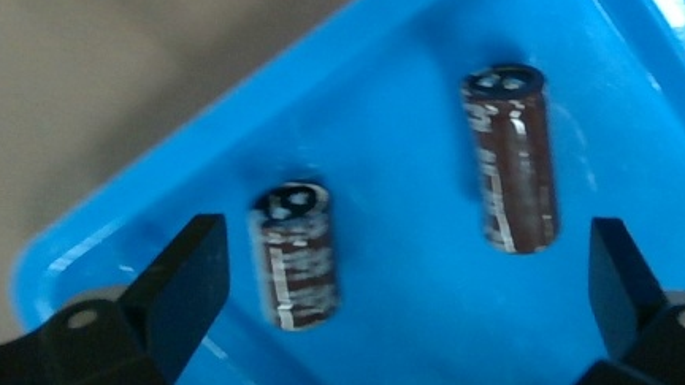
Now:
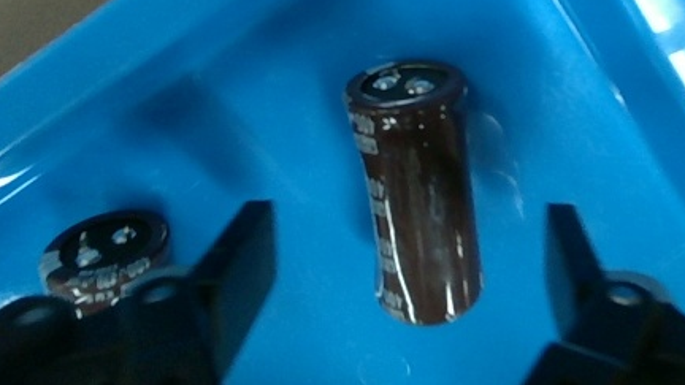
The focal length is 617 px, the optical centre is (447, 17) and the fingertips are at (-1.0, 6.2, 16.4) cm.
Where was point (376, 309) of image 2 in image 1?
[483, 243]
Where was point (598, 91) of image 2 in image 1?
[640, 81]
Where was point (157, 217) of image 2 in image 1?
[319, 185]
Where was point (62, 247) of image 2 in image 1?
[263, 207]
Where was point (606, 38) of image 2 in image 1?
[645, 44]
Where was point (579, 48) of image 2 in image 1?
[625, 50]
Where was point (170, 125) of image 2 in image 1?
[330, 117]
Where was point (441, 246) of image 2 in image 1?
[531, 196]
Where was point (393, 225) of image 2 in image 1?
[499, 181]
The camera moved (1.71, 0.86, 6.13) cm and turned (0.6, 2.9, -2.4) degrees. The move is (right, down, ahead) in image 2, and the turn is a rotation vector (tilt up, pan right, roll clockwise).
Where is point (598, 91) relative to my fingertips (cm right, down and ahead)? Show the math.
In image 1: (640, 81)
Lens distortion: small
Without the rotation = (640, 81) rotated by (-0.6, -2.9, 2.4) degrees = (604, 94)
Shift in x = 604 - 598 = 6 px, too small to triangulate
Depth ≈ 16.7 cm
Right of the camera = (x - centre x) × depth / focal length = (598 - 447) × 16.7 / 617 = 4.1 cm
Down from the camera = (y - centre y) × depth / focal length = (91 - 17) × 16.7 / 617 = 2.0 cm
From the fingertips = (right, down, depth) - fingertips = (4.1, 2.0, 16.7) - (-1.0, 6.2, 16.4) = (5.1, -4.2, 0.3) cm
Between the fingers? no
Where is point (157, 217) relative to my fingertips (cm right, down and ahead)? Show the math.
In image 1: (319, 185)
Lens distortion: small
Without the rotation = (319, 185) rotated by (-0.6, -2.9, 2.4) degrees = (278, 188)
Shift in x = 278 - 157 = 121 px
Pixels from centre = 278 - 447 = -169 px
Depth = (focal length × move right - pixels from centre × move ahead) / shift = (617 × 1.71 - (-169) × 6.13) / 121 = (1055.07 - (-1035.97)) / 121 = 2091.04 / 121 = 17.3 cm
Right of the camera = (x - centre x) × depth / focal length = (157 - 447) × 17.3 / 617 = -8.1 cm
Down from the camera = (y - centre y) × depth / focal length = (217 - 17) × 17.3 / 617 = 5.6 cm
From the fingertips = (right, down, depth) - fingertips = (-8.1, 5.6, 17.3) - (-1.0, 6.2, 16.4) = (-7.1, -0.6, 0.9) cm
Between the fingers? no
